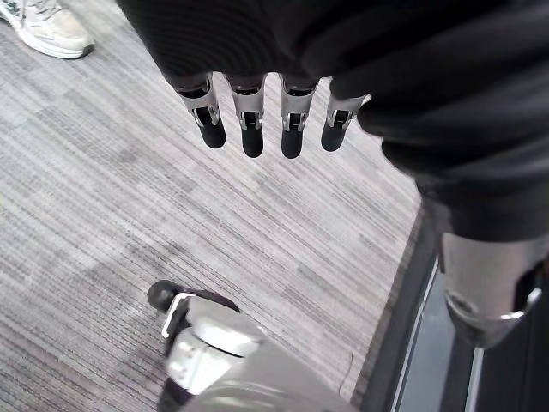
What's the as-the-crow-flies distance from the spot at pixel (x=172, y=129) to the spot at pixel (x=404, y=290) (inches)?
27.8
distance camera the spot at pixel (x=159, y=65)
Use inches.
3.5
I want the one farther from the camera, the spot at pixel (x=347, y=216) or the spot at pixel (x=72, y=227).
spot at pixel (x=347, y=216)
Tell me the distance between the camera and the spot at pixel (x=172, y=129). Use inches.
24.9
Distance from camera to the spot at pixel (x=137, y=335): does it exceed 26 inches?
No.
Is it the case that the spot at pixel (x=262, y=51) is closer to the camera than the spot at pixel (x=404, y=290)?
Yes.
